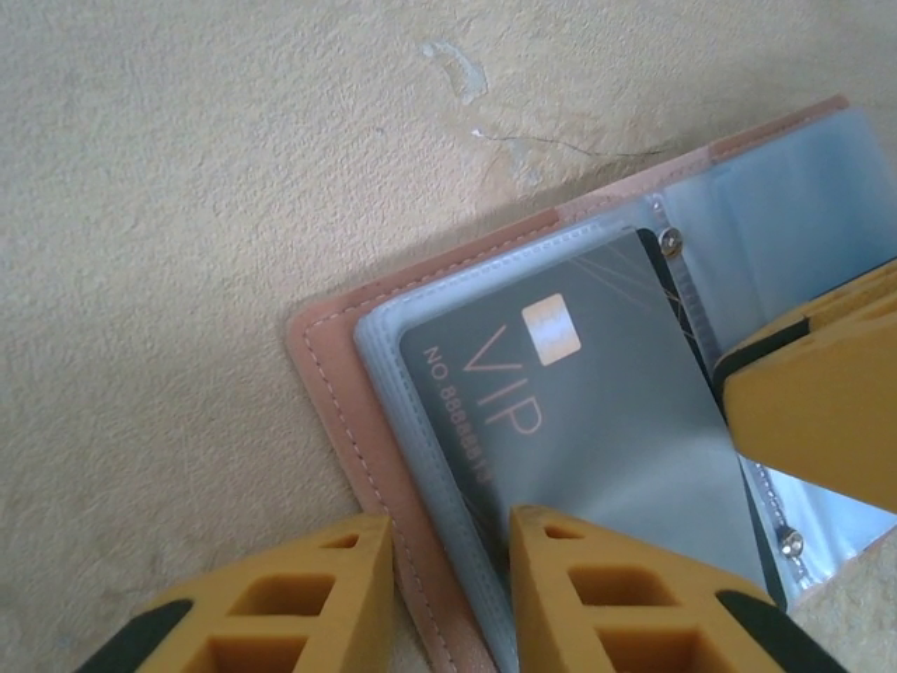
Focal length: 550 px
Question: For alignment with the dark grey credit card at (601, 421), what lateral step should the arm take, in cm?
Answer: The left/right gap between the gripper fingers and the dark grey credit card at (601, 421) measures 2.8 centimeters to the right.

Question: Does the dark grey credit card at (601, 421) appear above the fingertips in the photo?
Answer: Yes.

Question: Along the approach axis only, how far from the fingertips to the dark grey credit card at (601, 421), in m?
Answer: The forward offset of the dark grey credit card at (601, 421) from the gripper's fingertips along the approach axis is 0.015 meters.

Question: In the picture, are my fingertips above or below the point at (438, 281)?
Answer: The fingertips appear below the point at (438, 281) in the picture.

